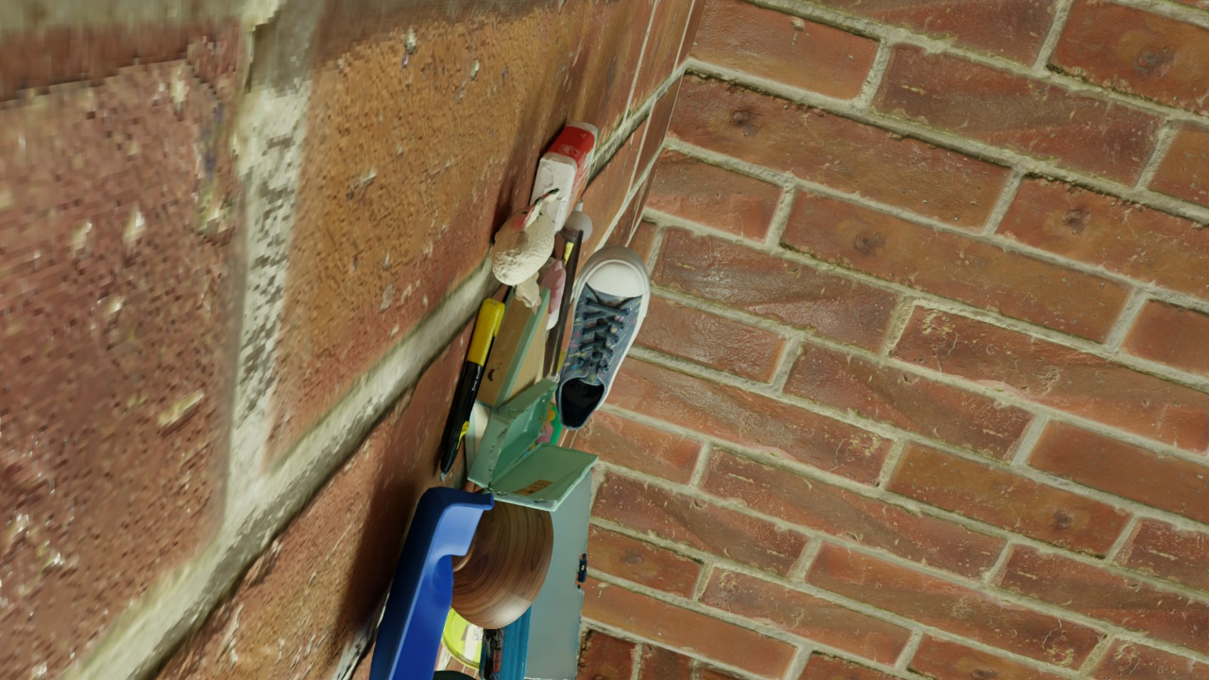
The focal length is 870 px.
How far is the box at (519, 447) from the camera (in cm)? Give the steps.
Edges: (556, 383), (473, 483)
Actual size across the view ≈ 12.2 cm
Size in the image = √((556 − 473)² + (483 − 383)²) = 130 px
Depth = focal length × actual size ÷ size in the image = 870 × 12.2 ÷ 130 = 81.6 cm
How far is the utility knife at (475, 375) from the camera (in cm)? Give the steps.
Edges: (497, 299), (440, 474)
Actual size across the view ≈ 16.1 cm
Size in the image = √((497 − 440)² + (474 − 299)²) = 184 px
Depth = focal length × actual size ÷ size in the image = 870 × 16.1 ÷ 184 = 76.1 cm
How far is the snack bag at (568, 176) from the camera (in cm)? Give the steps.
Edges: (592, 124), (554, 231)
Actual size across the view ≈ 11.0 cm
Size in the image = √((592 − 554)² + (231 − 124)²) = 114 px
Depth = focal length × actual size ÷ size in the image = 870 × 11.0 ÷ 114 = 83.9 cm
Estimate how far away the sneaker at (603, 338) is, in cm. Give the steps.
Edges: (621, 246), (580, 428)
Actual size across the view ≈ 21.4 cm
Size in the image = √((621 − 580)² + (428 − 246)²) = 187 px
Depth = focal length × actual size ÷ size in the image = 870 × 21.4 ÷ 187 = 99.6 cm
